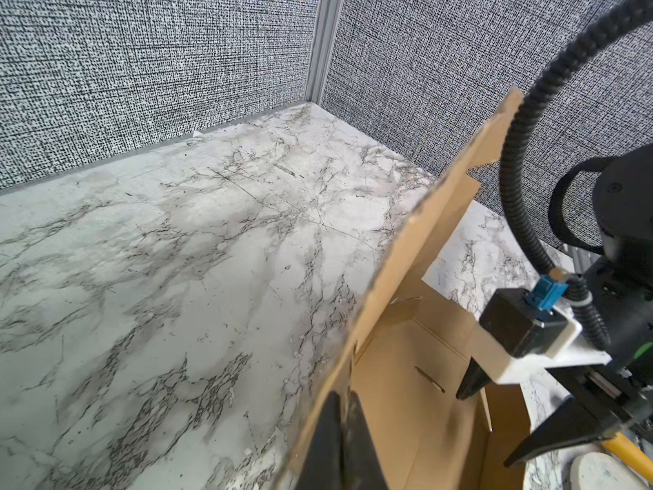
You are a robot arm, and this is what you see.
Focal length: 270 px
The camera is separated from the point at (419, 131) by 68.0 cm.
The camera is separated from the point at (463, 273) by 43.5 cm.
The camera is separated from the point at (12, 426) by 20.0 cm.
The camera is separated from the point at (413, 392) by 28.4 cm.
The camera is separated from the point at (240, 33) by 51.9 cm.
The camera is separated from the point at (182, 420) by 22.4 cm.
